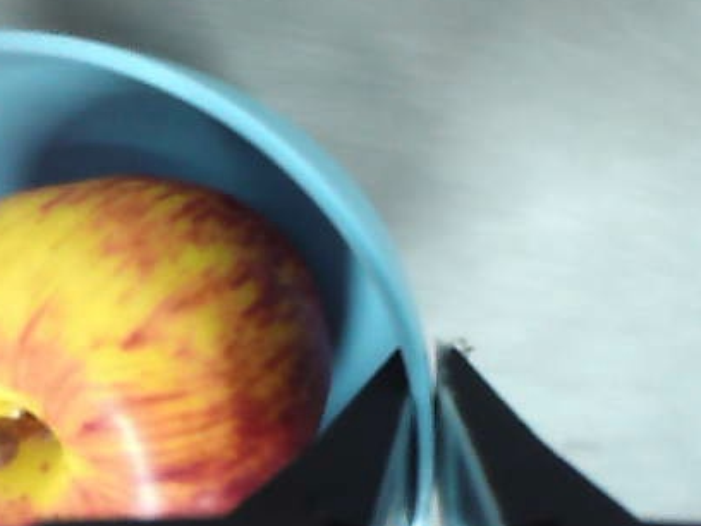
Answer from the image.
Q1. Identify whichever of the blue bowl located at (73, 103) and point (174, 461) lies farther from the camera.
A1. That's the blue bowl located at (73, 103).

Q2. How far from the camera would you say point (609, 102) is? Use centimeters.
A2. It's about 17.7 cm away.

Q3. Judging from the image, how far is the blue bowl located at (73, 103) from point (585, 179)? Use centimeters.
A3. Around 11.5 cm.

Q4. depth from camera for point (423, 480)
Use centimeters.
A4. The camera is 11.8 cm from point (423, 480).

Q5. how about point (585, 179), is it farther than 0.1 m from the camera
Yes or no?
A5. Yes.

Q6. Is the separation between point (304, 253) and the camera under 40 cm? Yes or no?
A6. Yes.

